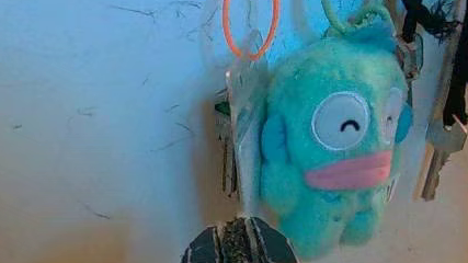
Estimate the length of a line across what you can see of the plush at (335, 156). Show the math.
Real span: about 7.2 cm
Edge pixels: (333, 246), (338, 34)
Span in the image = sqrt((338 - 333)^2 + (246 - 34)^2) = 212 px
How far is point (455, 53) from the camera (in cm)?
18.7
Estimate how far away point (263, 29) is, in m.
0.145
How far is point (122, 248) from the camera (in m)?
0.151
